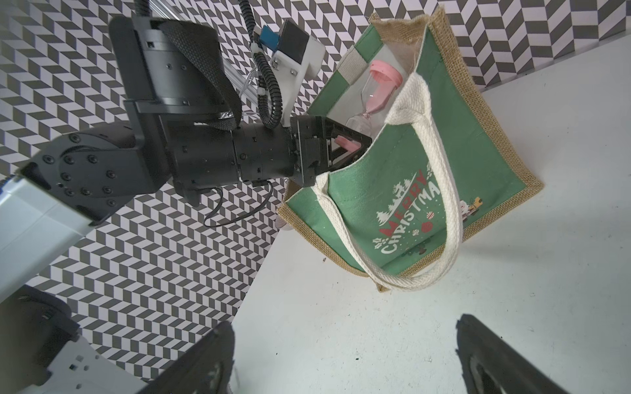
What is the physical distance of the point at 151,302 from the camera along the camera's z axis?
62.1 centimetres

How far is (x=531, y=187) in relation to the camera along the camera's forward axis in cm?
27.5

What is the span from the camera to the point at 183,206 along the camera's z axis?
0.660m

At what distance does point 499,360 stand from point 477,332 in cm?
1.1

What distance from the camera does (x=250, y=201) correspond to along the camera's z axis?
793 millimetres

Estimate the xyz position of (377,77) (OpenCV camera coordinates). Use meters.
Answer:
(0.071, -0.169, 0.314)

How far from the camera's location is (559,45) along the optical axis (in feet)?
1.136

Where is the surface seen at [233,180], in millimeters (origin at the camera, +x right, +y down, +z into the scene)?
(-97, -23, 226)

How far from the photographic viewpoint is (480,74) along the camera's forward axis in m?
0.425

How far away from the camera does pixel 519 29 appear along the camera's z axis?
35.2cm

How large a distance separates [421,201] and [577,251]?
15.7 cm

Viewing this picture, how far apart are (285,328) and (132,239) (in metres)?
0.476

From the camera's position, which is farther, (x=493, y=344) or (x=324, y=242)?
(x=324, y=242)

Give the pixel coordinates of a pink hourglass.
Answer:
[379, 92]

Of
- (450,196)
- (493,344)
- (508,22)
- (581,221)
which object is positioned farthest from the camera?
(508,22)

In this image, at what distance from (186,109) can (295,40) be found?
124mm

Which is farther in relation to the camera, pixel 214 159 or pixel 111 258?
pixel 111 258

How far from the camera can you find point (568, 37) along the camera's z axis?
0.333 m
